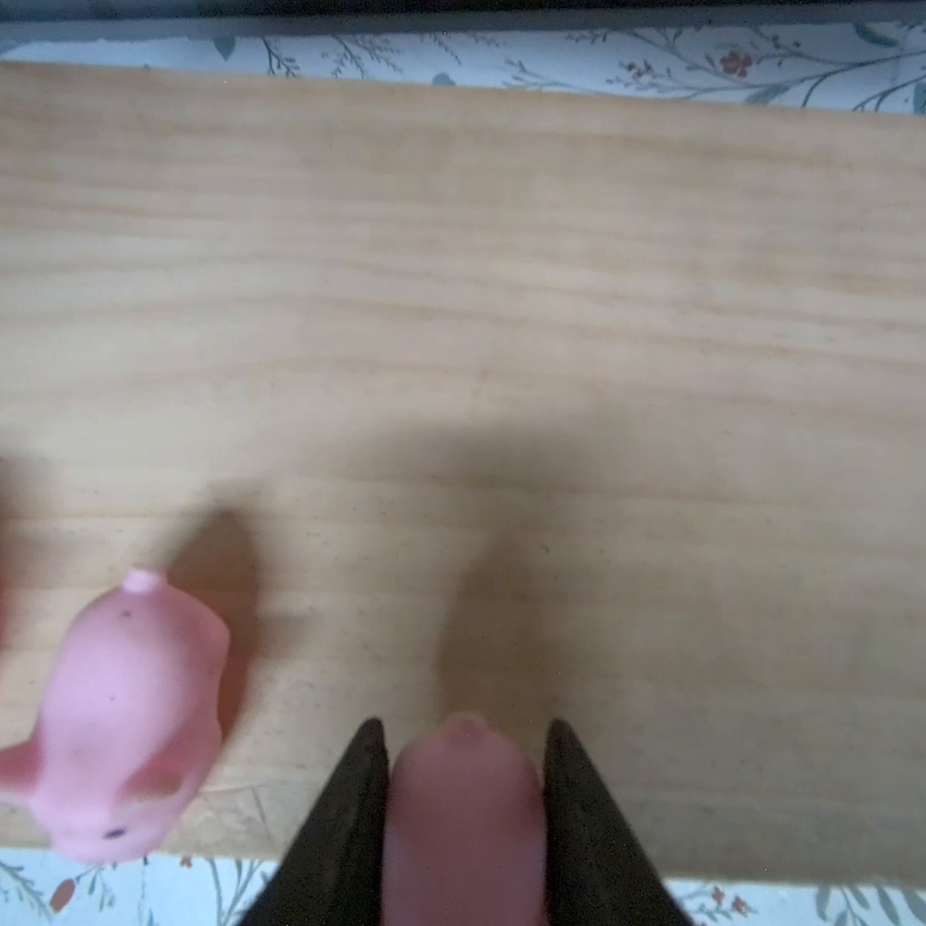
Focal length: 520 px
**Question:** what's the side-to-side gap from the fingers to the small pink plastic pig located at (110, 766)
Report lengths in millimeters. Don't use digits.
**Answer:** sixty millimetres to the left

